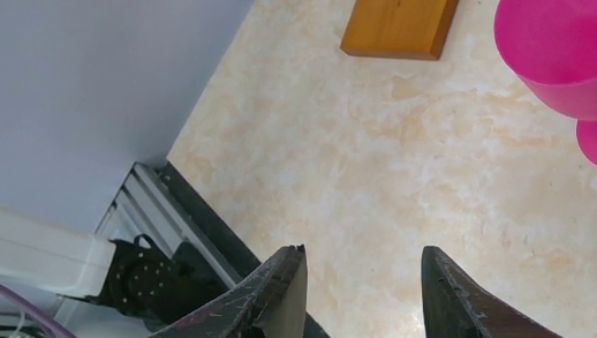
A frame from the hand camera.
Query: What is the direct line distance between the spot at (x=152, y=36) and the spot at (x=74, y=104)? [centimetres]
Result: 14.0
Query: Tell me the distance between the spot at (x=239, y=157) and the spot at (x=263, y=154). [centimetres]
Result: 4.4
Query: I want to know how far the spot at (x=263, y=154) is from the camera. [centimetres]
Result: 62.0
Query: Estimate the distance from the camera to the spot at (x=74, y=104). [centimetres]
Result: 72.6
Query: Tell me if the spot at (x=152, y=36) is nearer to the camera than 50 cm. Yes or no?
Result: no
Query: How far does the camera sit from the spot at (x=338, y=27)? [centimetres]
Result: 59.7
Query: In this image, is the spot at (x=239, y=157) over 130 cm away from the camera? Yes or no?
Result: no
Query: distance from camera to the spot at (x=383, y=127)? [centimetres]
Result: 50.4
